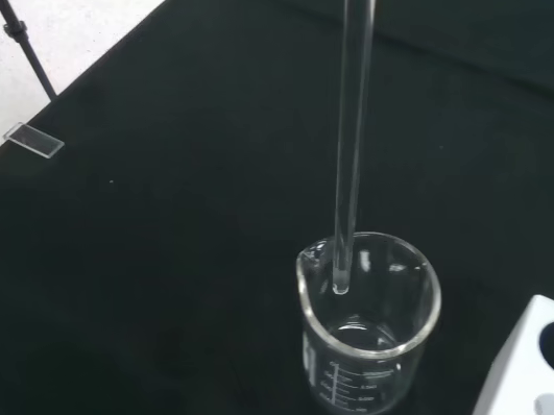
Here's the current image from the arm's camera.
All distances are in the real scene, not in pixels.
The direct distance between the spot at pixel (30, 412) and the spot at pixel (410, 247) works out to 24.0 centimetres.
The vector from the spot at pixel (21, 370) to the spot at pixel (161, 68) has a length of 28.0 centimetres.
Relative to the camera, the spot at pixel (161, 68) sits at a depth of 56.1 centimetres.
The z-distance from the camera to the spot at pixel (220, 201) is 47.0 centimetres.
From where the picture was taken, the spot at pixel (444, 114) is about 51.6 centimetres away.
The z-distance from the camera to the spot at pixel (401, 68) is 55.1 centimetres.
